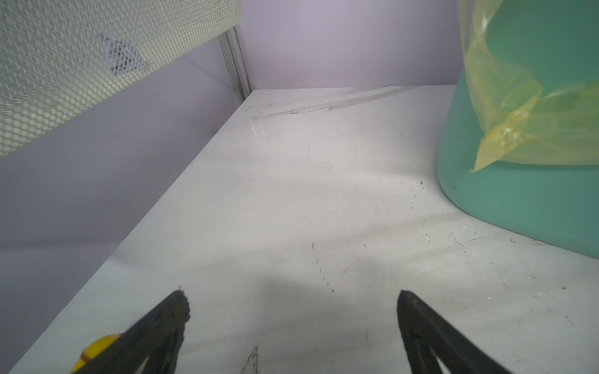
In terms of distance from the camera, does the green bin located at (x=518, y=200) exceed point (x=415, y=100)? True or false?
false
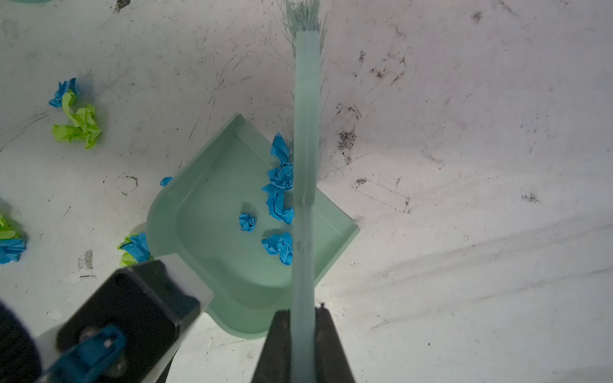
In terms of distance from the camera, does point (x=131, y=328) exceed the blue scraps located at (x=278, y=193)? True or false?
false
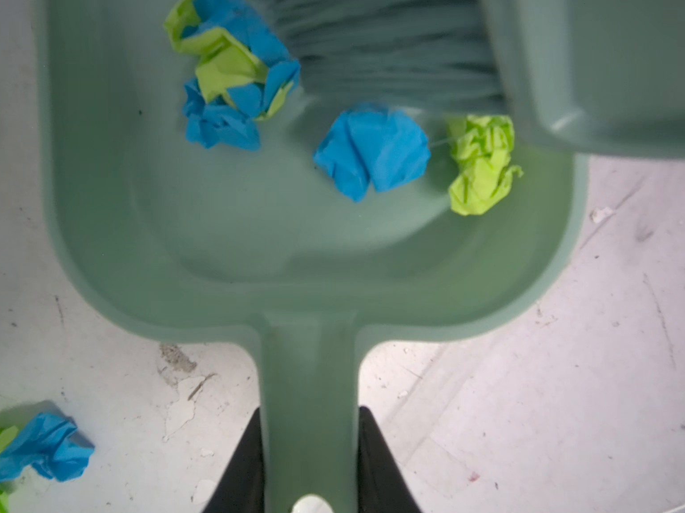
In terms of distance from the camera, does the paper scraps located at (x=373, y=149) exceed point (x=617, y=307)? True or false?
false
